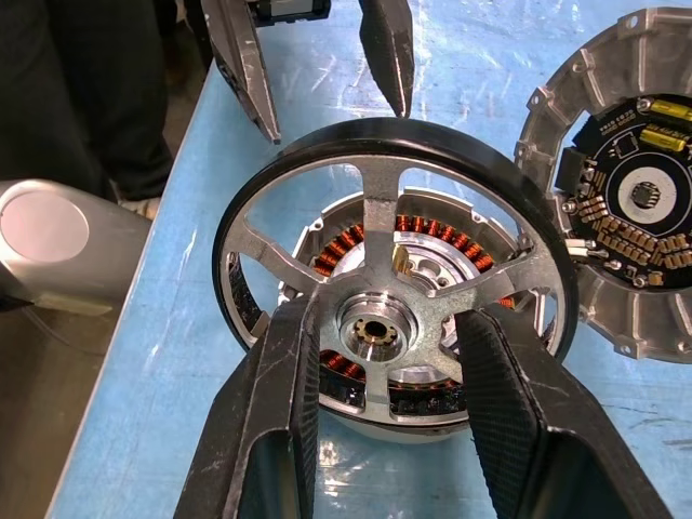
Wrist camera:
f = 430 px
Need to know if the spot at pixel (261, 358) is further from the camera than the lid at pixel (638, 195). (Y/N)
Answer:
N
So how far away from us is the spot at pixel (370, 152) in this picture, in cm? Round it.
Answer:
I'd estimate 8 cm.
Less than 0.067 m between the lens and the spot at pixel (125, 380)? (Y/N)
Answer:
N
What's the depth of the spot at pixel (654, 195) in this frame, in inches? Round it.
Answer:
I'd say 5 in.
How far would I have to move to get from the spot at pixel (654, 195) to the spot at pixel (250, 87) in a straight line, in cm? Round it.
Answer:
About 12 cm, straight-line.
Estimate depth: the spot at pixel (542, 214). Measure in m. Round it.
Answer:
Depth: 0.08 m.
